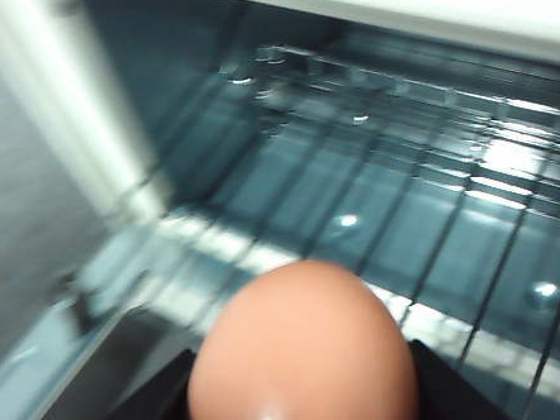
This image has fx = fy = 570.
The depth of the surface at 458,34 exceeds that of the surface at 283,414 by 2.2 cm.
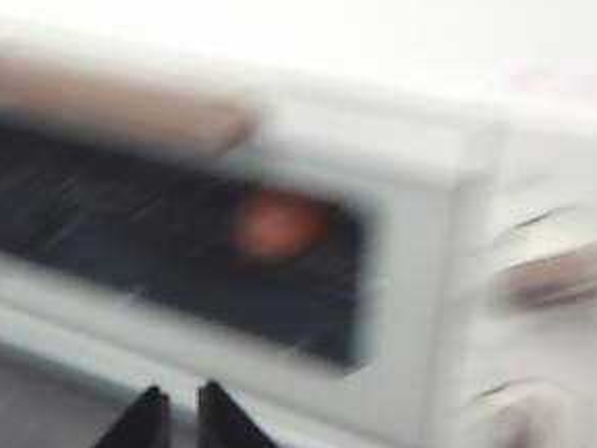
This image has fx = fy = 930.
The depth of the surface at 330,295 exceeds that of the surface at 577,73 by 5.3 cm.
